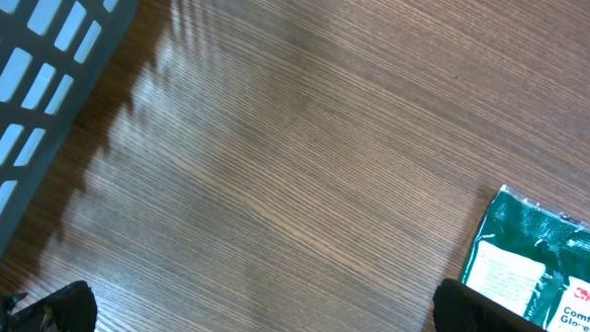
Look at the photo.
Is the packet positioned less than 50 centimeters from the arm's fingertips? Yes
